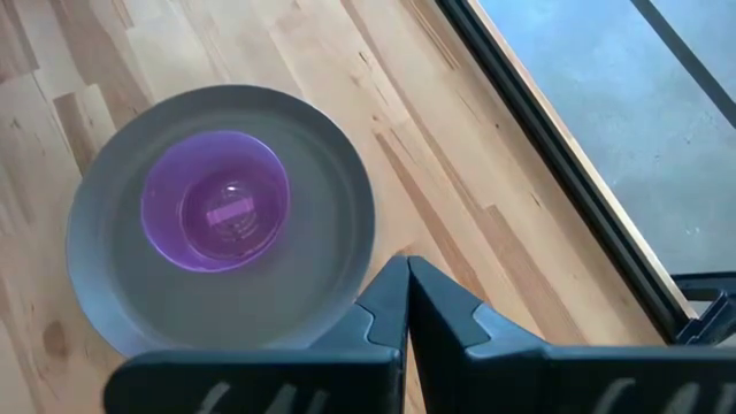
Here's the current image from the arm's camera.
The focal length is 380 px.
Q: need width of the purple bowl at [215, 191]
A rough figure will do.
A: About 13 cm, judging by the image.
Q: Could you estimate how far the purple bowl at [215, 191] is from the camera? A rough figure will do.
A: I'd estimate 35 cm.
